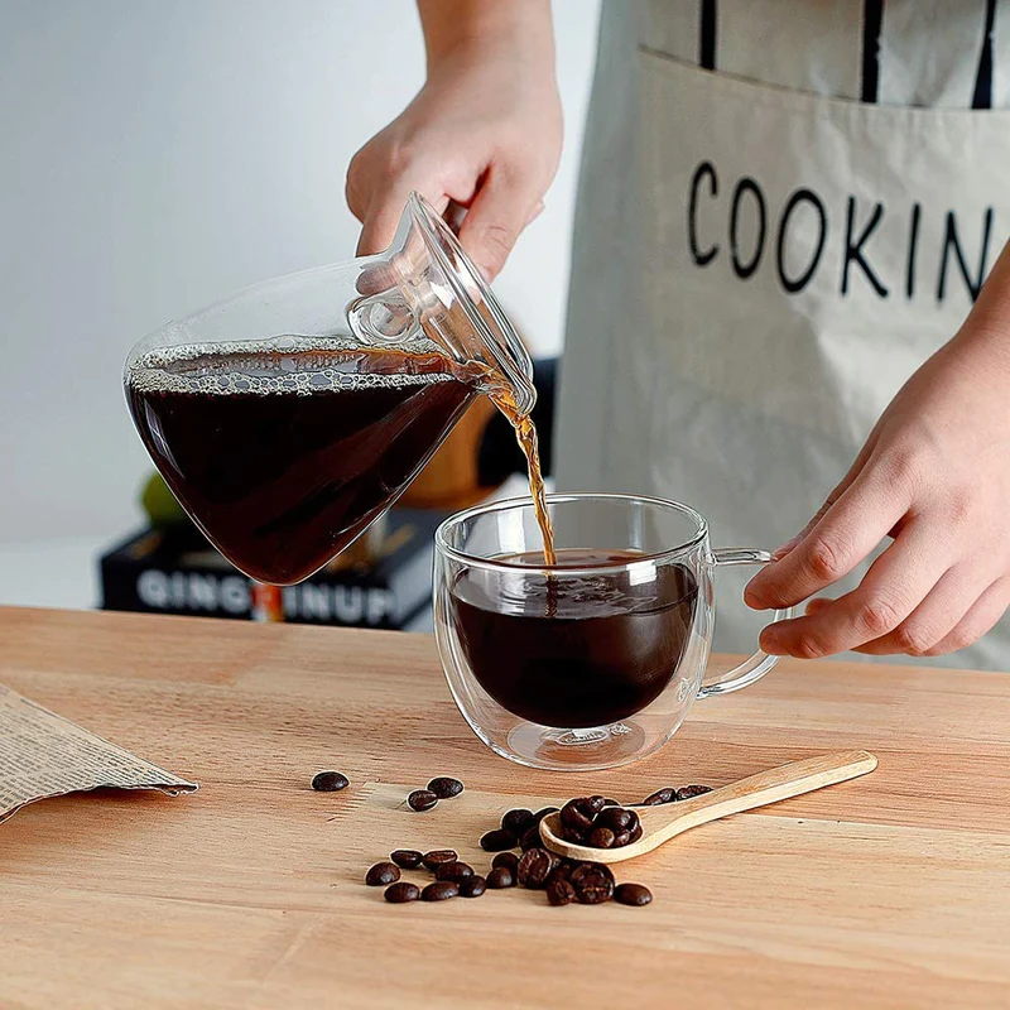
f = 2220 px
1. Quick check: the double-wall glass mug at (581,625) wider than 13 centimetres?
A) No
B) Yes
A) No
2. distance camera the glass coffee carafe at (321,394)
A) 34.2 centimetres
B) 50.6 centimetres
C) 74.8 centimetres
C) 74.8 centimetres
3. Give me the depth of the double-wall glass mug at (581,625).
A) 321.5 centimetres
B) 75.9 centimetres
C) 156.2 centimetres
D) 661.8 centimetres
B) 75.9 centimetres
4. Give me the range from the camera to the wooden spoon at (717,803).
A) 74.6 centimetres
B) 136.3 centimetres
A) 74.6 centimetres
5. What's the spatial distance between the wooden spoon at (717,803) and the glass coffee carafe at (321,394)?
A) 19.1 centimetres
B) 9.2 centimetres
A) 19.1 centimetres
